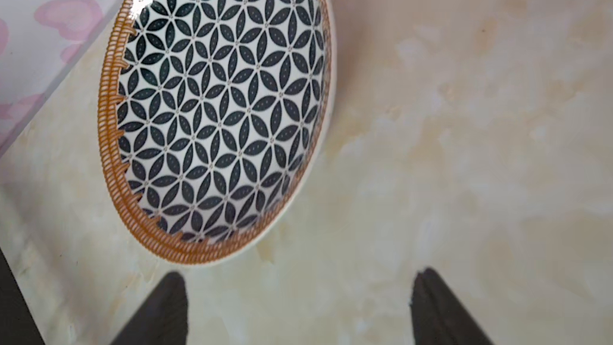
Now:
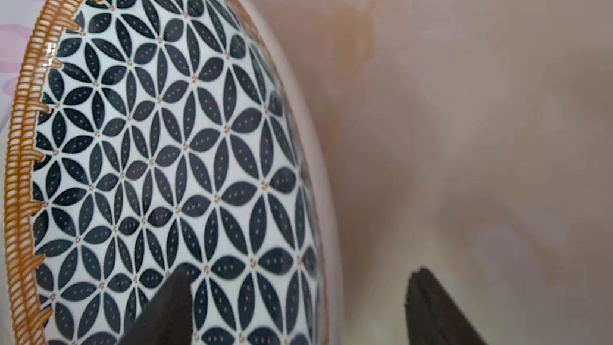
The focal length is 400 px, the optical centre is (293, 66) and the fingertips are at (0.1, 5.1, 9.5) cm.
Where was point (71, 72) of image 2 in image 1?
[155, 7]
